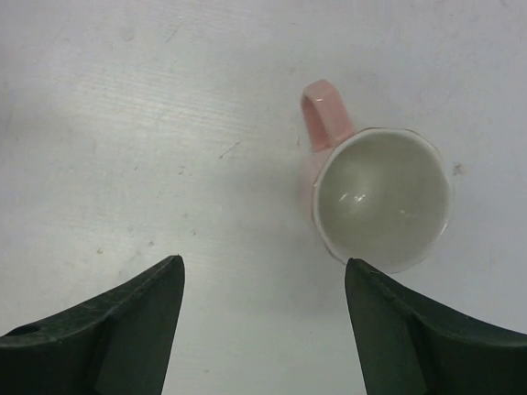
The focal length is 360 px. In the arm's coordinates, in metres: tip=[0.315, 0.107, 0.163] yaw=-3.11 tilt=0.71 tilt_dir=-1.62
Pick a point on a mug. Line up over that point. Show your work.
Mug: pixel (353, 167)
Going straight down, the gripper lands at: (252, 210)
Gap right in the picture: about 0.085 m
Gap up in the picture: about 0.037 m
Picture right, in the arm's axes = (cos(yaw), sin(yaw)) = (cos(-3.11), sin(-3.11)) = (-1.000, -0.032)
Picture up, in the arm's axes = (-sin(yaw), cos(yaw)) = (0.032, -1.000)
Move = gap right * picture right + gap up * picture up = 0.085 * (-1.000, -0.032) + 0.037 * (0.032, -1.000) = (-0.084, -0.040) m
Goal = tip + move = (0.315, 0.107) + (-0.084, -0.040) = (0.231, 0.067) m
Distance to move = sqrt((-0.084)^2 + (-0.040)^2) = 0.093 m
Already lined up (within 0.02 m)? 0.093 >= 0.02, so no
